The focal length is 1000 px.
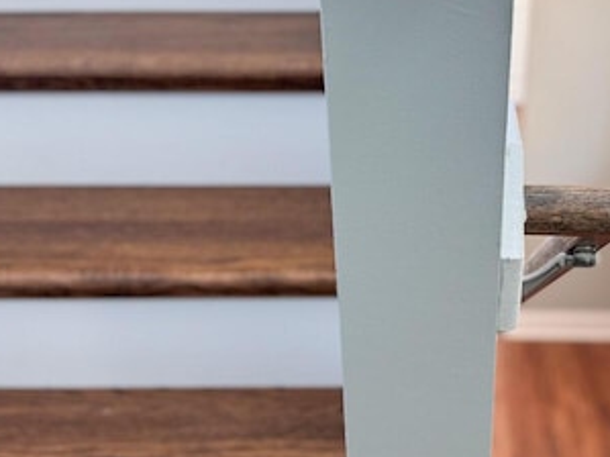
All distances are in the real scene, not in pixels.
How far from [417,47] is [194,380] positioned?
766 mm

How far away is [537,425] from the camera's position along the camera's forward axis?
412 centimetres

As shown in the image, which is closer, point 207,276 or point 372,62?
point 372,62

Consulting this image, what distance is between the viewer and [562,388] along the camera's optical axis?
432 centimetres

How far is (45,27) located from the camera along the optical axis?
55.3 inches

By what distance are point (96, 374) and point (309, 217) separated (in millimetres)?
332

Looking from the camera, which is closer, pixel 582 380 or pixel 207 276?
pixel 207 276

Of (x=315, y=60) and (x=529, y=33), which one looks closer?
(x=315, y=60)

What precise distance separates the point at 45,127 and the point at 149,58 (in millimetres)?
181

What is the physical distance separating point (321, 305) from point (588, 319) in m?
3.68

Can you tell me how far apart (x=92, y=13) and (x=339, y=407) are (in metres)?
0.68

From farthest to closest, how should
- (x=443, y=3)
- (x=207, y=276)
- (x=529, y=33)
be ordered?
1. (x=529, y=33)
2. (x=207, y=276)
3. (x=443, y=3)

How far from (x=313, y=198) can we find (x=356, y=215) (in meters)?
0.65

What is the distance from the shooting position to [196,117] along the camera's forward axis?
132 cm

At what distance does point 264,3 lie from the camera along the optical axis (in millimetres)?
1447

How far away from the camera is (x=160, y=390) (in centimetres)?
128

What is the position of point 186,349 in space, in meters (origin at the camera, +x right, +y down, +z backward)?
(-0.14, 0.15, -1.25)

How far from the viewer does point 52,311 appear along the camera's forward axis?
1224 millimetres

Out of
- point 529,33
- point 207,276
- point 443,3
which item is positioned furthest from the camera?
point 529,33

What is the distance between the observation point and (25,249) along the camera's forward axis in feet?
4.01

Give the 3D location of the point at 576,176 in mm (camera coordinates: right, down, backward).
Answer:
(1164, -224, -4189)

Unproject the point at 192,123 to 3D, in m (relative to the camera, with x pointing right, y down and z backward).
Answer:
(-0.15, -0.14, -1.32)

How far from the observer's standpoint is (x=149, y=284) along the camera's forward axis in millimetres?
1165
